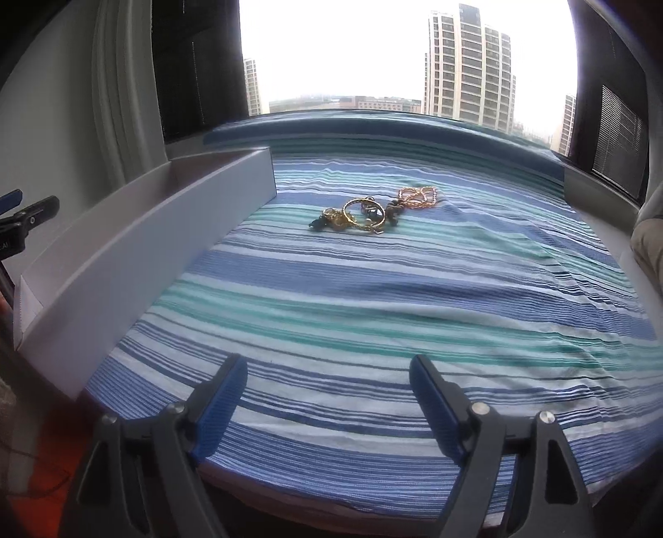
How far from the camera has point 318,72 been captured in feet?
2.175

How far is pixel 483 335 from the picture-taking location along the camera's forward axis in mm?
220

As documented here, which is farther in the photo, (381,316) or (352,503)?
(381,316)

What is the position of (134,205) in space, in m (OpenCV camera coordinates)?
(-0.461, -0.189, 0.448)

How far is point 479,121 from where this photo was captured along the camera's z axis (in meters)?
0.631

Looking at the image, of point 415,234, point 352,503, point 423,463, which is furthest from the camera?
point 415,234

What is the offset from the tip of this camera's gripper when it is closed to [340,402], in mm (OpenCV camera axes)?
(8, 55, 56)

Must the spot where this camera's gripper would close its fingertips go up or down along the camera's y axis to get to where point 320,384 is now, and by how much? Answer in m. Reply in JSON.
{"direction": "down", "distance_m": 0.045}

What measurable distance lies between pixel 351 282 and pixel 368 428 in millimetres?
162

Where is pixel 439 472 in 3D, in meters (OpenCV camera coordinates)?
(0.080, 0.135, 0.133)

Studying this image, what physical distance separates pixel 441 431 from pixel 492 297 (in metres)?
0.244

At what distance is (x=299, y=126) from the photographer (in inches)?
26.08

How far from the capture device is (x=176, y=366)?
0.684 ft

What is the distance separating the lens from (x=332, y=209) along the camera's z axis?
39.5 centimetres

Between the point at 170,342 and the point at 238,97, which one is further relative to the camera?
the point at 238,97

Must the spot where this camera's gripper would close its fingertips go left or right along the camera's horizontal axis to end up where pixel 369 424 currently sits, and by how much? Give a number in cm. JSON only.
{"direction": "right", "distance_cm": 2.9}

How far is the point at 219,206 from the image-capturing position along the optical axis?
1.178ft

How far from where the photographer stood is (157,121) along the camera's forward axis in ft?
2.032

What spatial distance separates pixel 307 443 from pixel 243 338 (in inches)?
4.68

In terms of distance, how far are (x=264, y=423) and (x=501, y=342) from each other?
233 millimetres

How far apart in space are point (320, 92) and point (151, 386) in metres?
0.958

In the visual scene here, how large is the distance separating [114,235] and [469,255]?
2.303 ft

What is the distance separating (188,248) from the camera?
327 millimetres

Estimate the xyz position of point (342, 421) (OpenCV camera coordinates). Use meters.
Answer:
(0.011, 0.103, 0.173)

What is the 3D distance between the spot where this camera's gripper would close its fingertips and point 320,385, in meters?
0.081

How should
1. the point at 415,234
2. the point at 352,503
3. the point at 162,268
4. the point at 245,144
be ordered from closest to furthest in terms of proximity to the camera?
1. the point at 352,503
2. the point at 162,268
3. the point at 415,234
4. the point at 245,144

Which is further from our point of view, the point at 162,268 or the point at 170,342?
the point at 162,268
